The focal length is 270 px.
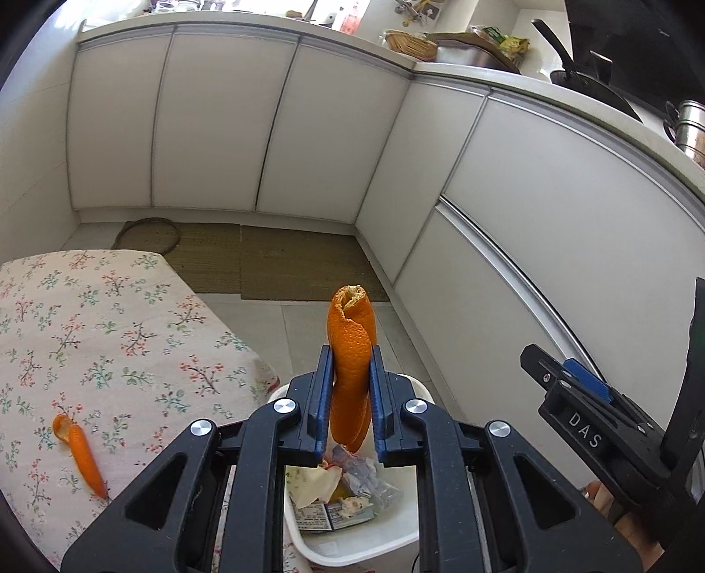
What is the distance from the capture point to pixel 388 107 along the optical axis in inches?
30.95

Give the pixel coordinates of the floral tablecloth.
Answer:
(109,331)

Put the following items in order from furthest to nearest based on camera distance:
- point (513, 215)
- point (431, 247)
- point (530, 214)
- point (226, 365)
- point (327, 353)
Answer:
point (431, 247) > point (513, 215) > point (530, 214) > point (226, 365) > point (327, 353)

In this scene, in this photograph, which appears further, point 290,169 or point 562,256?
point 290,169

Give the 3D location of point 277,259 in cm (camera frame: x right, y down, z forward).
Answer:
(-25.3, -9.8, 90.0)

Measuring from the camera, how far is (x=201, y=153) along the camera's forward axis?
27.70 inches

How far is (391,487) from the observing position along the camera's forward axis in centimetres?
38.4

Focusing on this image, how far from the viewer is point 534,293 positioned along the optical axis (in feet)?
1.347

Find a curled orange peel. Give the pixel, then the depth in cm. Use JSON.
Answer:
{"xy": [350, 353], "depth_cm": 10.5}

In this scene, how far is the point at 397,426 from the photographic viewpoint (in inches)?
2.73

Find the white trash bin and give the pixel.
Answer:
[396, 540]

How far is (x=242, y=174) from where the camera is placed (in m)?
0.811

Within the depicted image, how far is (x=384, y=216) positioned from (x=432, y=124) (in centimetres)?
35.2

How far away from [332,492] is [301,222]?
920mm

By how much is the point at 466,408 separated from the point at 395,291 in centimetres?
41.5

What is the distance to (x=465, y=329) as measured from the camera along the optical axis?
0.568 metres

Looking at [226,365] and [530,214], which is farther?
[530,214]

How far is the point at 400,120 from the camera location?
0.800 metres

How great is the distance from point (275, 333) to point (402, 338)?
37.9 cm

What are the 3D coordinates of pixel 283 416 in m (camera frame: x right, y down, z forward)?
(-0.020, 0.037, 0.070)
